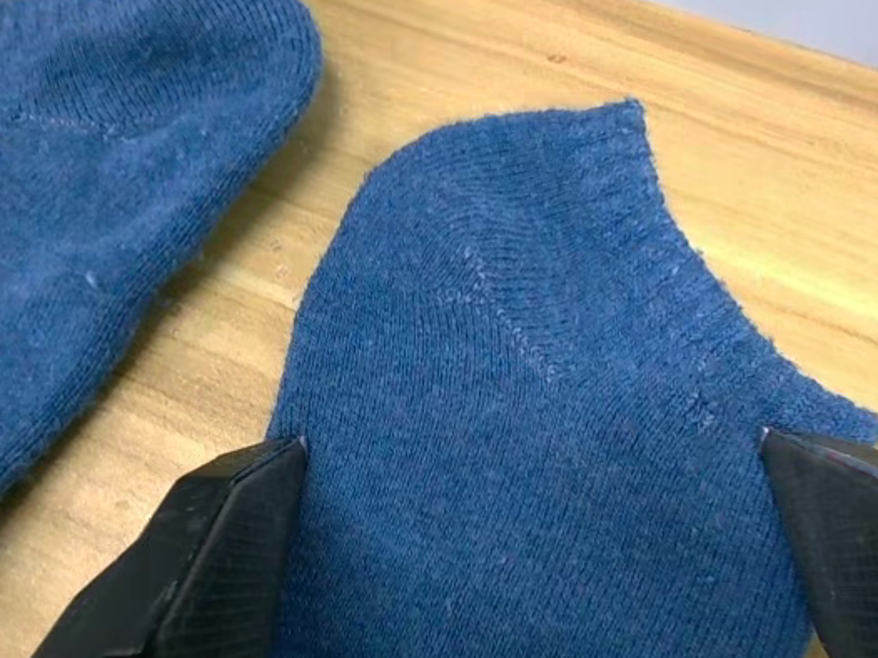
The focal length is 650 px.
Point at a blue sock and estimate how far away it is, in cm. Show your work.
Location: (543, 590)
Opposite edges: (271, 426), (765, 478)
Size in pixels = sqrt((765 - 271)**2 + (478 - 426)**2) = 497 px
Real size ~ 7.6 cm
Distance = focal length * real size / size in pixels = 650 * 7.6 / 497 = 9.9 cm
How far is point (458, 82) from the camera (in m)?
0.143
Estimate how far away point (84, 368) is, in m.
0.105
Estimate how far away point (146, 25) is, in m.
0.120
